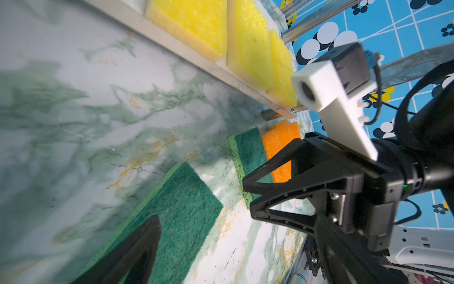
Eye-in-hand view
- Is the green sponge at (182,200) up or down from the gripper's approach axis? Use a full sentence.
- In the gripper frame, the vertical direction toward the green sponge at (182,200) is down.
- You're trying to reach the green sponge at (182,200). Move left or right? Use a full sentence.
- For alignment with the green sponge at (182,200), the direction of travel is left.
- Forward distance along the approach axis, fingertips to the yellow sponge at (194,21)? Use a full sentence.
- In the pointing direction, the distance still to close between the jaws and the yellow sponge at (194,21) is 9.2 cm.
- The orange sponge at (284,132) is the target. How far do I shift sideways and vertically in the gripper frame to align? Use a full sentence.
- The alignment correction needed for the orange sponge at (284,132) in gripper coordinates is 11.7 cm right and 8.2 cm down.
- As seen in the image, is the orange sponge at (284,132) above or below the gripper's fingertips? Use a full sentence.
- The orange sponge at (284,132) appears above the gripper's fingertips in the image.
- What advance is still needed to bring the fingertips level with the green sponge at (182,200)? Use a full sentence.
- The approach-axis offset between the TCP and the green sponge at (182,200) is 5.2 cm.
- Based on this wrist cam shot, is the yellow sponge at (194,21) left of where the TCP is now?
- yes
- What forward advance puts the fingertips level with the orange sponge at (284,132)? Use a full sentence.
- The remaining forward travel before the fingers are even with the orange sponge at (284,132) is 27.2 cm.
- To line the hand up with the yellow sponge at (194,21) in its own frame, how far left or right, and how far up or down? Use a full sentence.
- In the end effector's frame, pointing the fingers straight at the yellow sponge at (194,21) calls for a shift of 3.3 cm left and 10.5 cm up.
